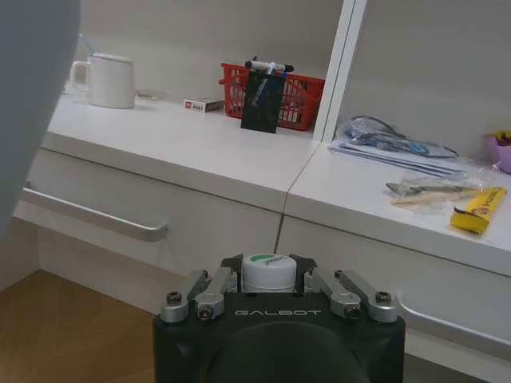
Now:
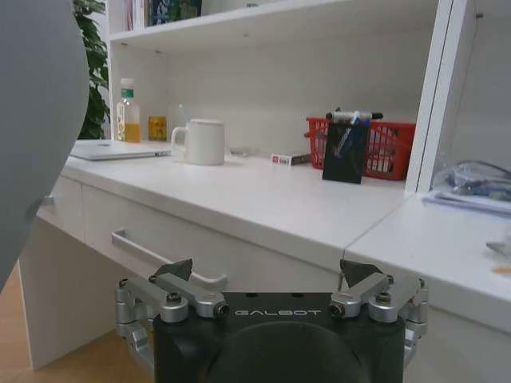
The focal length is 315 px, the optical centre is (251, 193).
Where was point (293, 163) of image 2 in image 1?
[207, 110]
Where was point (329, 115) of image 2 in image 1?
[248, 64]
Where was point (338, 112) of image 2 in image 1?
[255, 62]
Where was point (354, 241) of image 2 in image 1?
[292, 185]
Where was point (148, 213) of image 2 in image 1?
[62, 161]
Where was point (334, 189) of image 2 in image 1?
[255, 137]
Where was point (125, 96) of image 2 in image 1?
out of view
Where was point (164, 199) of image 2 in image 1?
[84, 146]
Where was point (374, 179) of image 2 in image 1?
[285, 128]
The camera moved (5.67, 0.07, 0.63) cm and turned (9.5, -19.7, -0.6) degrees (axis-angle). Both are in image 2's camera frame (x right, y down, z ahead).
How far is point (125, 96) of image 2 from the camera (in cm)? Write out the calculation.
Same point in image 1: out of view, so can't triangulate
Depth ≈ 99.5 cm
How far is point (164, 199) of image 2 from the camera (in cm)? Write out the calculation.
Same point in image 1: (84, 146)
Lens distortion: small
Without the rotation = (84, 146) rotated by (-9.5, 19.7, 0.6) degrees = (207, 200)
Disparity in x = 207 - 164 = 43 px
Pixels from centre = 207 - 251 = -44 px
Depth = (focal length × move right - pixels from centre × move ahead) / disparity = (315 × 5.67 - (-44) × 0.63) / 43 = (1786.05 - (-27.72)) / 43 = 1813.77 / 43 = 42.2 cm
